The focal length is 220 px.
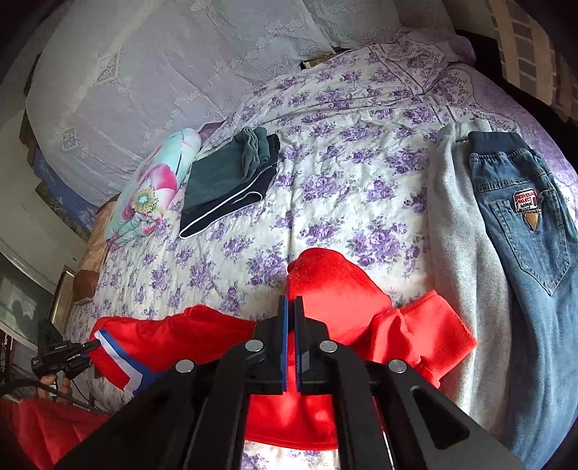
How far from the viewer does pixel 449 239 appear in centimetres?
19.0

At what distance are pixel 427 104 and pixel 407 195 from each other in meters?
0.281

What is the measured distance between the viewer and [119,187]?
911 mm

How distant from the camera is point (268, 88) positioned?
0.538 meters

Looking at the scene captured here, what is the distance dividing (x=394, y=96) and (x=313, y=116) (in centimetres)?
21.1

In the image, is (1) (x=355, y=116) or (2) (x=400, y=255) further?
(1) (x=355, y=116)

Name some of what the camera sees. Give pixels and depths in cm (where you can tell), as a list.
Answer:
- red pants (335, 289)
- flowered quilt roll (151, 188): 55.5 cm
- floral bedspread (343, 169): 35.9 cm

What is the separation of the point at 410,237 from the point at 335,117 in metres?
0.358

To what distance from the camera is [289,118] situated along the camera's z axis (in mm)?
525

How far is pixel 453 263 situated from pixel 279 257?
0.765ft

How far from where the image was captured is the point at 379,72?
0.416 meters

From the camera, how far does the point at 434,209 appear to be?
22.9 centimetres

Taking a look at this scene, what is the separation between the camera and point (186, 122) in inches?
27.63

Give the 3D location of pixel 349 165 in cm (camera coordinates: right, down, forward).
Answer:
(10.2, -14.0, 35.8)

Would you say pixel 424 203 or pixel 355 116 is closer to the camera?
pixel 424 203

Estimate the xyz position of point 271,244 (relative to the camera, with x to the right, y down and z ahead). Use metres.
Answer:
(-0.030, -0.003, 0.342)

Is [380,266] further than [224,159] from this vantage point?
No

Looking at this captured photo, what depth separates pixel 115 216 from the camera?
2.066 feet
